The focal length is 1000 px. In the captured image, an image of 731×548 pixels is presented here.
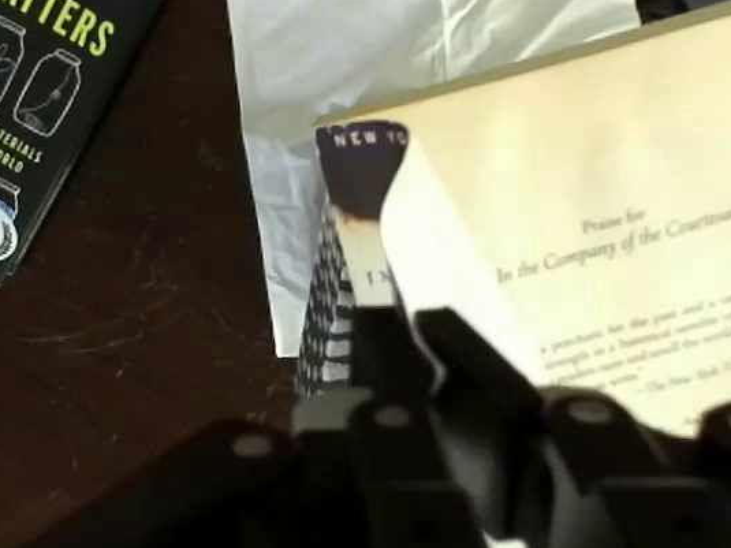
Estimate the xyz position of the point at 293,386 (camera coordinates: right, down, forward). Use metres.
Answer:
(-0.041, 0.063, 0.560)

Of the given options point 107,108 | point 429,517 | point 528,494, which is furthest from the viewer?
point 107,108

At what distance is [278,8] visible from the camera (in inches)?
19.98

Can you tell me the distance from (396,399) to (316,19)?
404 mm

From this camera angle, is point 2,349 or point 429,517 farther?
point 2,349

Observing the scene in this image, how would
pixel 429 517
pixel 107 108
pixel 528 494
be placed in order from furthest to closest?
1. pixel 107 108
2. pixel 528 494
3. pixel 429 517

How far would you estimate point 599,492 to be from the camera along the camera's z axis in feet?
0.356

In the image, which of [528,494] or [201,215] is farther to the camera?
[201,215]

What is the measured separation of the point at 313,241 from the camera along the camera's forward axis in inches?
21.06

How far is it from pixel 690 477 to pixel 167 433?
472mm

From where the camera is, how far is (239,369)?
55.6cm

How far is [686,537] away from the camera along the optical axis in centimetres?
10.2

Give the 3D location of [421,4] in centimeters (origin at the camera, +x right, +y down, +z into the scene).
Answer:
(2.8, -13.7, 51.5)

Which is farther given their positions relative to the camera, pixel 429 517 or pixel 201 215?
pixel 201 215

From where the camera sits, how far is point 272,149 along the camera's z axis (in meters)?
0.526

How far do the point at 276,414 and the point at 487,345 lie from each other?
41.7 centimetres

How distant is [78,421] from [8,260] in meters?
0.102

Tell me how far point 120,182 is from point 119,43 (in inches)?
3.02

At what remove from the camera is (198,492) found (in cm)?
11.1

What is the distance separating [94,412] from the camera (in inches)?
22.01

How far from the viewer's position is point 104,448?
0.565 m

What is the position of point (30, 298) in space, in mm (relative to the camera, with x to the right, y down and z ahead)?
(-187, 14, 542)

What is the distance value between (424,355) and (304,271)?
0.381 metres
